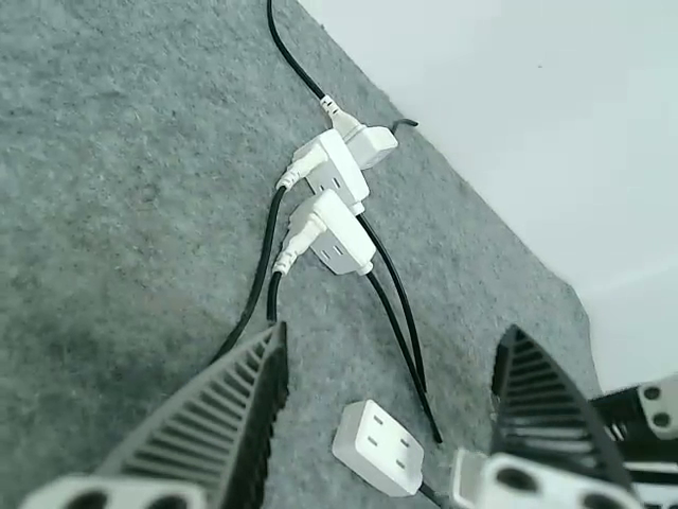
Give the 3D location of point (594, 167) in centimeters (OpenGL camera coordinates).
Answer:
(30.0, 10.4, -55.8)

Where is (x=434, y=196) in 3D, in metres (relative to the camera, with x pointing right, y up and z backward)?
(0.098, 0.059, -0.478)

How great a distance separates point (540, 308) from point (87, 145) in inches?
21.59

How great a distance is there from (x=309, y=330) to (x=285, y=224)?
6.5 centimetres

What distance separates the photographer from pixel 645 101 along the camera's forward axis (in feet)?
1.611

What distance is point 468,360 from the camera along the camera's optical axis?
39.8 cm

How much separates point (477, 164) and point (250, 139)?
1.122 ft

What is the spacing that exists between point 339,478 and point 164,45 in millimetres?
249

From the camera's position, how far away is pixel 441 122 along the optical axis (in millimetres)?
510

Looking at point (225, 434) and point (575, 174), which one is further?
point (575, 174)

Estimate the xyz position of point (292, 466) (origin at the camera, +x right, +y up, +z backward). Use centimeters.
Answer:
(-2.0, -9.7, -22.3)

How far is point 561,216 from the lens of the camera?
621mm

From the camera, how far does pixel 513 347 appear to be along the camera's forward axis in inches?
4.32

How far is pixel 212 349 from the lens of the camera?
0.698 ft

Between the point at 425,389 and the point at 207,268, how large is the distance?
177 millimetres

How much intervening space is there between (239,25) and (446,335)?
0.907 feet

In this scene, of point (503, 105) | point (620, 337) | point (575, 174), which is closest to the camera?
point (503, 105)

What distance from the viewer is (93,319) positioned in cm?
17.8

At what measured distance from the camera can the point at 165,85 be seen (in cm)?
25.3

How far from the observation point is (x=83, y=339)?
17.3cm

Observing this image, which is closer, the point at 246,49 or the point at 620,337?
the point at 246,49

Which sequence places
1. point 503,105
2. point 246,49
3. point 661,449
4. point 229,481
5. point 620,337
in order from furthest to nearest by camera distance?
point 620,337 → point 503,105 → point 246,49 → point 661,449 → point 229,481

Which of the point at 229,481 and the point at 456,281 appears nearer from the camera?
the point at 229,481
